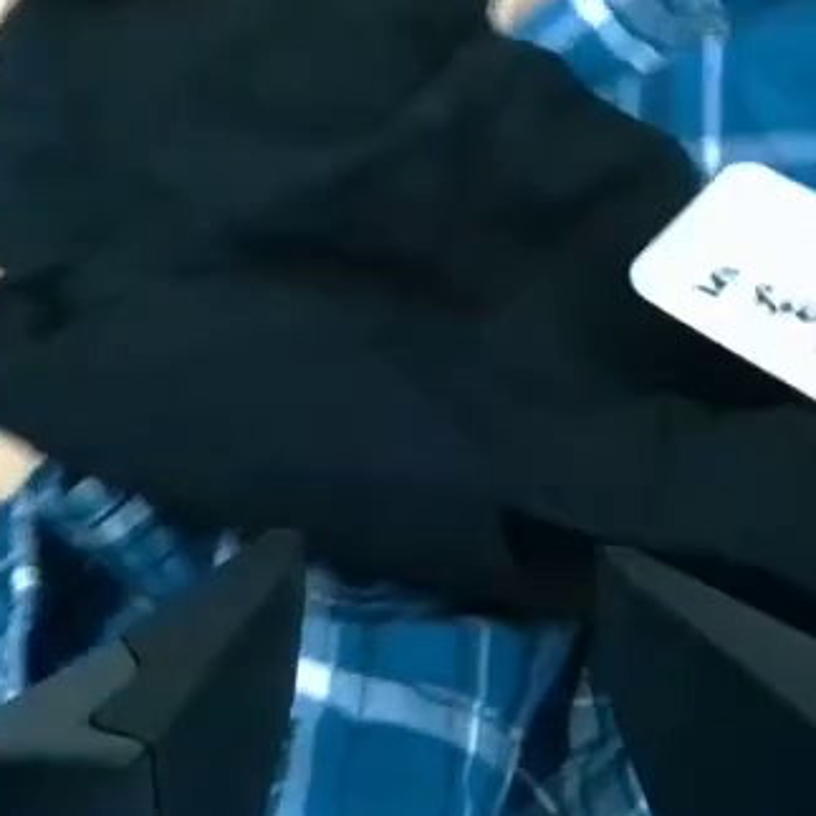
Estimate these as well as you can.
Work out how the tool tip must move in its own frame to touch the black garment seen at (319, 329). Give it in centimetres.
2.1 left, 2.2 up and 6.5 forward
